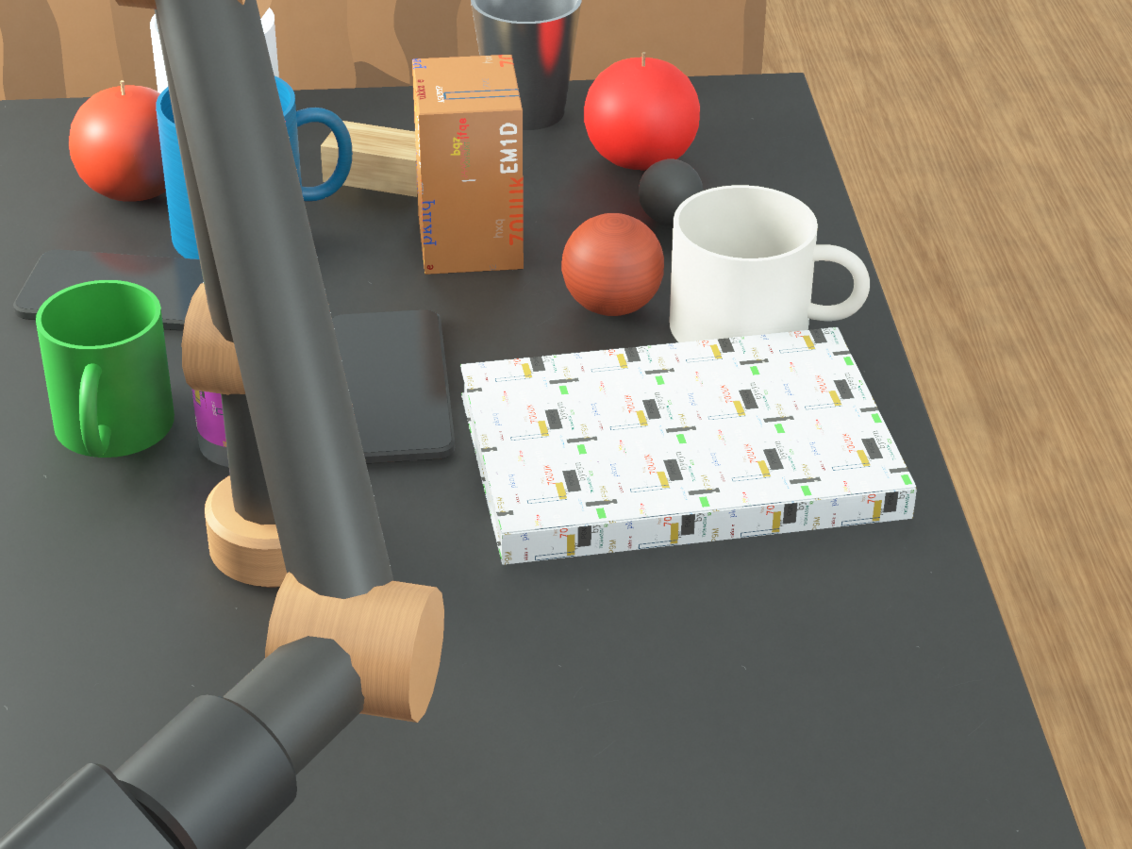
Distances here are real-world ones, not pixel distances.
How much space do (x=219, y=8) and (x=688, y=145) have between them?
25.40 inches

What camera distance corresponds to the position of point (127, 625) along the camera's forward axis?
1183 mm

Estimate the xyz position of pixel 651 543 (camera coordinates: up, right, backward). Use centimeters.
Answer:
(-6.8, 4.9, -123.7)

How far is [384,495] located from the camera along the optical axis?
1275 millimetres

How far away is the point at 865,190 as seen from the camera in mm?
2750

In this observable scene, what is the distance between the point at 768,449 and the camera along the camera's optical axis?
1.275m

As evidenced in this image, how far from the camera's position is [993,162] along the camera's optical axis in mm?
2807

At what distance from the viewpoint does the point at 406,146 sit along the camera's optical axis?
154.1 cm

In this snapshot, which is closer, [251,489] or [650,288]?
[251,489]

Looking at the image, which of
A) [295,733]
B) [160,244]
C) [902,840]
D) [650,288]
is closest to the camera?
[295,733]

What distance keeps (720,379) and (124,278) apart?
0.409 metres

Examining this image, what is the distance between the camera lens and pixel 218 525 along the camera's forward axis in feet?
3.933

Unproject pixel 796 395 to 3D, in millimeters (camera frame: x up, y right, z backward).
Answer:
(17, 140, -1318)

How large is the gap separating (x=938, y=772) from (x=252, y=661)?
36.5 cm

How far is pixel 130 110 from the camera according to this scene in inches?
58.63

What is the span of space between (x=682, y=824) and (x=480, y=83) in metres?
0.559

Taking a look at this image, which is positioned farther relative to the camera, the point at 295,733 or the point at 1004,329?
the point at 1004,329

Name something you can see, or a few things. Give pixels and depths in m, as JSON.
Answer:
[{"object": "ball", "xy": [667, 189], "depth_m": 1.485}, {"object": "cup", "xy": [532, 50], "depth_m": 1.571}]
